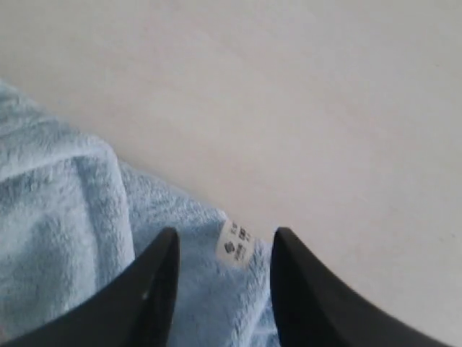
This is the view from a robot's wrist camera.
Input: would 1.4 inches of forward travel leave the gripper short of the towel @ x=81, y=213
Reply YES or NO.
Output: YES
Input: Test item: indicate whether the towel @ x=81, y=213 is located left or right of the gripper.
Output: left
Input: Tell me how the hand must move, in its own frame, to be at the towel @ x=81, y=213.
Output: left 3.1 inches, down 1.0 inches and forward 2.8 inches
